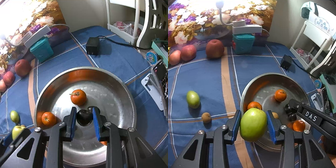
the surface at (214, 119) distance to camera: 0.166 m
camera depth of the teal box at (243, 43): 0.281 m
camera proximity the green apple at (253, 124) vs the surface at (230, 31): the green apple at (253, 124)
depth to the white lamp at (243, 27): 0.243 m
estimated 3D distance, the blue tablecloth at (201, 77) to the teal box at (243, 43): 0.195 m
